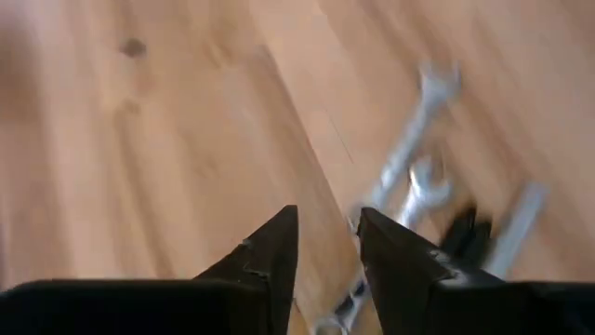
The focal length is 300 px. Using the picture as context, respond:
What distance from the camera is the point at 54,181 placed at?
0.218m

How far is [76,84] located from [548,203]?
0.337 meters

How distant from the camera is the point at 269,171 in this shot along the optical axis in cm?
19.7

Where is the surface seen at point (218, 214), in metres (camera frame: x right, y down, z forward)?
(-0.052, 0.029, 0.195)

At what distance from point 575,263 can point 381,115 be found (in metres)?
0.132

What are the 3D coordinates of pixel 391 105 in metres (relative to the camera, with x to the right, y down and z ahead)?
(0.060, -0.041, 0.195)

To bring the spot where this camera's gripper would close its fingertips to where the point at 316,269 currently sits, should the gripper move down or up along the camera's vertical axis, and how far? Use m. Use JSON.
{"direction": "down", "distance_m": 0.041}

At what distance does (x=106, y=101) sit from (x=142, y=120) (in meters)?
0.037

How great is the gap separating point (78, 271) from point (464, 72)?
28.7 cm

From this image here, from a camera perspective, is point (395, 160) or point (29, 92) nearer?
point (395, 160)

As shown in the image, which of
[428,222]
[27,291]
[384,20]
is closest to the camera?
[27,291]

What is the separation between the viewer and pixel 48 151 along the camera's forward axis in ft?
0.739

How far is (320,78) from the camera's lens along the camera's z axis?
0.207 metres

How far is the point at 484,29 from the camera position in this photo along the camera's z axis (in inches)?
7.83

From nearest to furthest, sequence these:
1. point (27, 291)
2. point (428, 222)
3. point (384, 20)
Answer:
point (27, 291)
point (428, 222)
point (384, 20)

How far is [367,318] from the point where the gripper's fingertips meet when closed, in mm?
93

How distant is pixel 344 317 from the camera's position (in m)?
0.170

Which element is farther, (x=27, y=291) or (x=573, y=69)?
(x=573, y=69)

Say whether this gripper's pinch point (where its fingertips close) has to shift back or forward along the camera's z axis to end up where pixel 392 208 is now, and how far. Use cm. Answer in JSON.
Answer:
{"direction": "forward", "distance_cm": 7.1}

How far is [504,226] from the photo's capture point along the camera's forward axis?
0.555ft

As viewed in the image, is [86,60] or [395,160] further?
[86,60]

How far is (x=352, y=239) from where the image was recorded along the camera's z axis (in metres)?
0.180

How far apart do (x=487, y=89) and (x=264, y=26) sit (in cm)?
16.0

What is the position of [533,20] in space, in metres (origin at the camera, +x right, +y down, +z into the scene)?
(0.153, -0.097, 0.195)

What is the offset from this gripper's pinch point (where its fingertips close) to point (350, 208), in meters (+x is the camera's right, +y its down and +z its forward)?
(0.020, 0.006, 0.075)

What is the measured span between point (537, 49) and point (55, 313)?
256 mm

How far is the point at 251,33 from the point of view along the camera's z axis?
0.734 ft
